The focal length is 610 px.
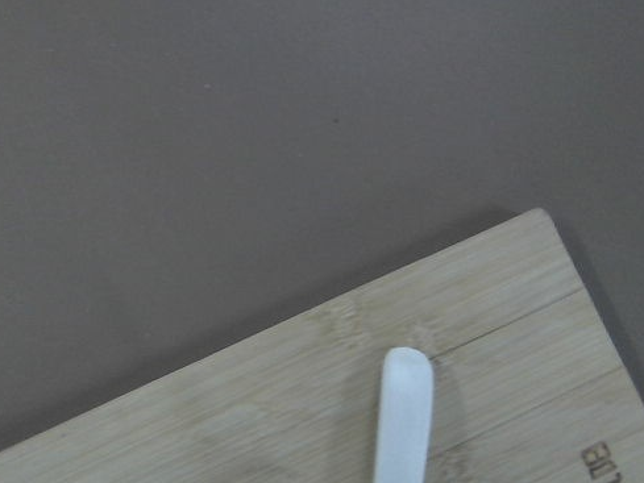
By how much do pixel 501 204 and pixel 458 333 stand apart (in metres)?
0.059

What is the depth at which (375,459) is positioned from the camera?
20.6cm

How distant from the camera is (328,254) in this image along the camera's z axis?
0.238 m

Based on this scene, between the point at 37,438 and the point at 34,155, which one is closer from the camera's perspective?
the point at 37,438

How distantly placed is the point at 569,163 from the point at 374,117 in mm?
81

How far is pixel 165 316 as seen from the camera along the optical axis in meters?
0.230

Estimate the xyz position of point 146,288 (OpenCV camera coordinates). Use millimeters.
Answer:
(-67, 18, 231)

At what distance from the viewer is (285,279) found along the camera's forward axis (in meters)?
0.235

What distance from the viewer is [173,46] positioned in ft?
0.813

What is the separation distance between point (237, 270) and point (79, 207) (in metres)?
0.066

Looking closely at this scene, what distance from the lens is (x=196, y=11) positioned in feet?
0.824

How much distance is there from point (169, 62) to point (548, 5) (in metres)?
0.159

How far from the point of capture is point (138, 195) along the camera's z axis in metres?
0.237

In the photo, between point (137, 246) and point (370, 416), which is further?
point (137, 246)

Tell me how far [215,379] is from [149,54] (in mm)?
133

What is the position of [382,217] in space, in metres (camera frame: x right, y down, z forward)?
(0.024, -0.009, 0.242)

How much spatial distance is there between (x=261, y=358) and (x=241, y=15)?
0.140 meters

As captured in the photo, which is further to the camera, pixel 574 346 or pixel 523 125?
pixel 523 125

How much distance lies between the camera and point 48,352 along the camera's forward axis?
22.5 cm

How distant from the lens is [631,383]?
220 mm

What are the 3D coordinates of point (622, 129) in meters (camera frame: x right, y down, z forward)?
(0.122, -0.046, 0.255)
